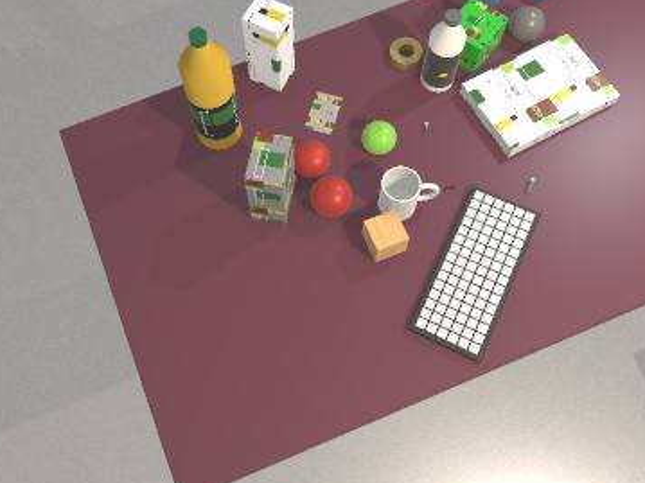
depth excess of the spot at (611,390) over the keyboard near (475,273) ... 78 cm
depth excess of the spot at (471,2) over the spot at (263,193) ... 20 cm
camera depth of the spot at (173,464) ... 126 cm
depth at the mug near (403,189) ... 144 cm
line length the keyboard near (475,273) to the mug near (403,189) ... 20 cm
